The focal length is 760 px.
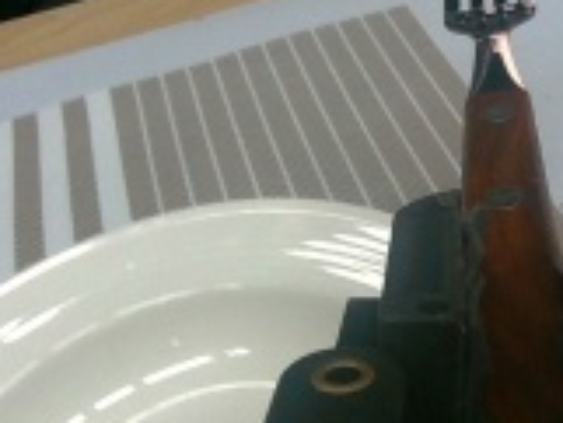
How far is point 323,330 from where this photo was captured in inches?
9.14

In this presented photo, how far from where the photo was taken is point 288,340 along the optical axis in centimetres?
23.7

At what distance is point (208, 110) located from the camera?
361 mm

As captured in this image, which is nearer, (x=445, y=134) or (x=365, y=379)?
(x=365, y=379)

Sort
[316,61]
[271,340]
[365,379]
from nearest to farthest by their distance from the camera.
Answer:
[365,379] → [271,340] → [316,61]

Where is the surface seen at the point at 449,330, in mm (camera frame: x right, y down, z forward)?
(17, 12, 74)

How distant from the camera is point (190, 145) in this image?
344 millimetres

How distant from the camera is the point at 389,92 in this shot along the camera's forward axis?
34.0cm

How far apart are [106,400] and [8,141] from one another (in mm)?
174

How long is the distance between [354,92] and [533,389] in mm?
269

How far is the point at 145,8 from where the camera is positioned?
48.5 cm

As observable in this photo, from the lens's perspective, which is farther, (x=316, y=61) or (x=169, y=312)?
(x=316, y=61)

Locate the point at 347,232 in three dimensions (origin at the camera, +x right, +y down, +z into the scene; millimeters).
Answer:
(21, 7, 239)

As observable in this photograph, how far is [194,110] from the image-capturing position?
363 millimetres

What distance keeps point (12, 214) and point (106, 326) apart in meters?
0.111

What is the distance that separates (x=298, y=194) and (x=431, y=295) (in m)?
0.229

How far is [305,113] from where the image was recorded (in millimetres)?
342
